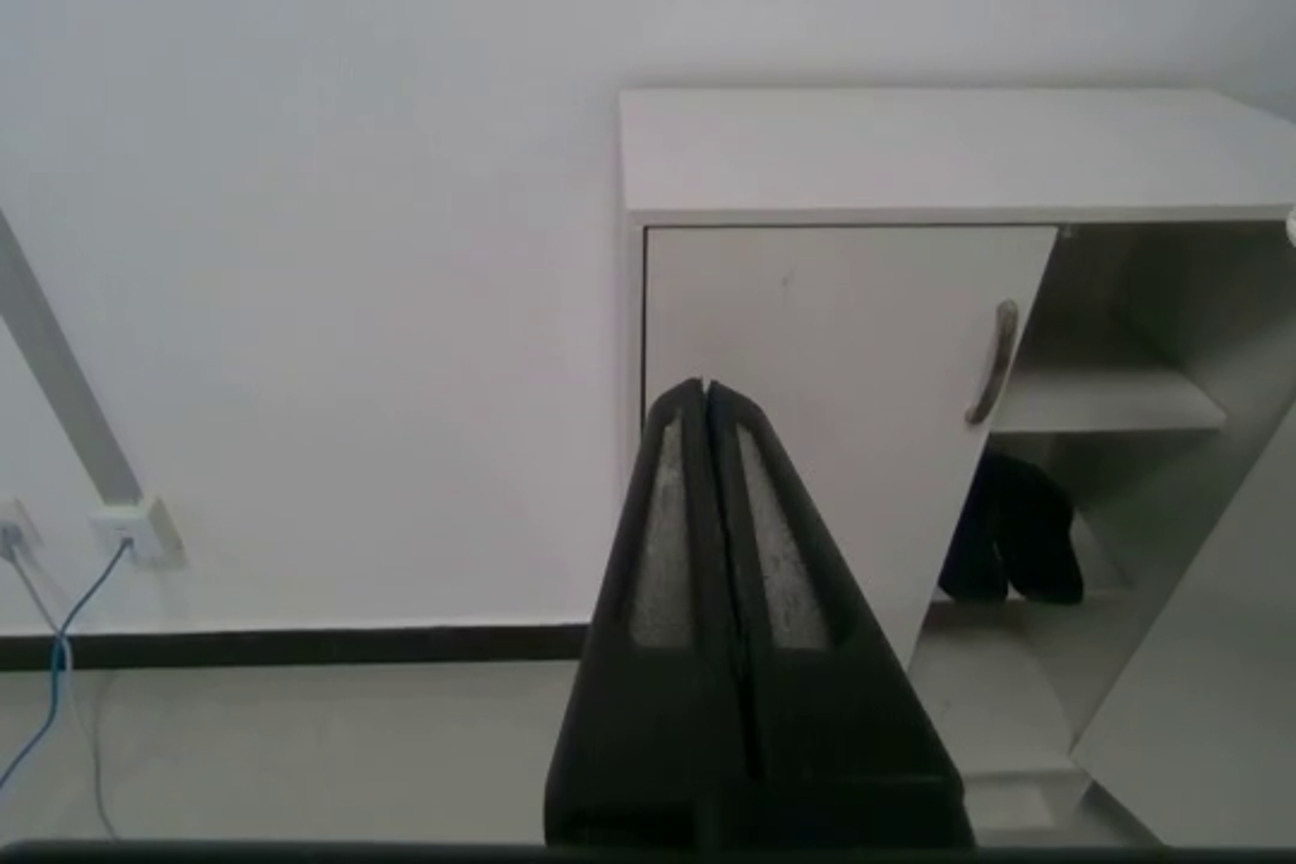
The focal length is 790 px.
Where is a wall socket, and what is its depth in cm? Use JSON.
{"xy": [140, 524], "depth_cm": 82.4}
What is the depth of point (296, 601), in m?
0.942
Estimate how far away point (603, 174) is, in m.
0.638
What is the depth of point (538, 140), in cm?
62.3
